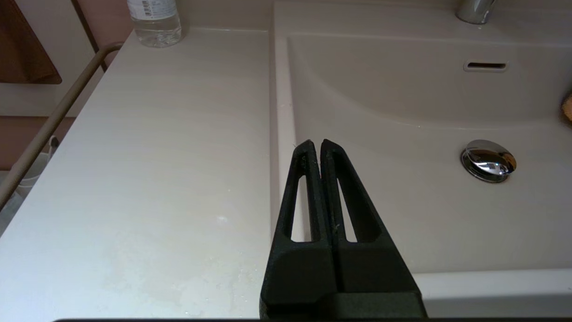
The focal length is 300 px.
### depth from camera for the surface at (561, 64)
16.9 in

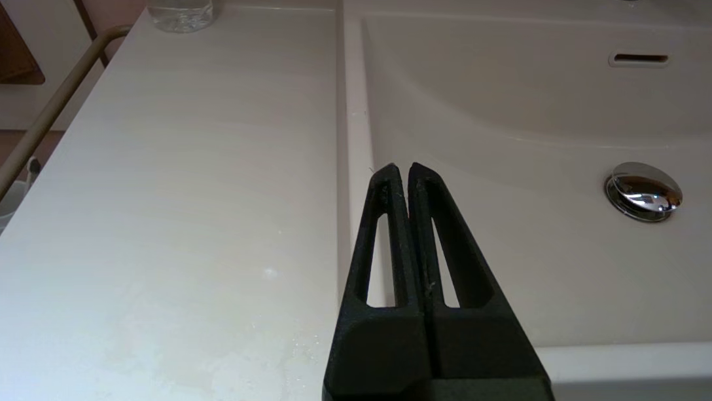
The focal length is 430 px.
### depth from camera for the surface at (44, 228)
11.6 in

